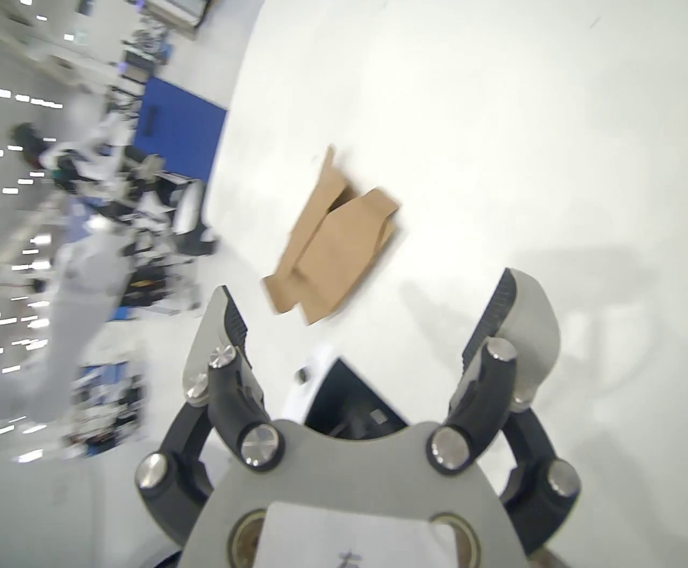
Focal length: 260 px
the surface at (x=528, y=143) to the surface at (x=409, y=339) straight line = 0.181 meters
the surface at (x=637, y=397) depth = 0.135 meters
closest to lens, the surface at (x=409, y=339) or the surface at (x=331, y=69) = The surface at (x=409, y=339)
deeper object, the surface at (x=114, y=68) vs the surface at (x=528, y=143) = The surface at (x=114, y=68)
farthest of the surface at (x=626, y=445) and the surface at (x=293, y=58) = The surface at (x=293, y=58)
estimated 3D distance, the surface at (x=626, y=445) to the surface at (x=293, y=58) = 0.641 meters
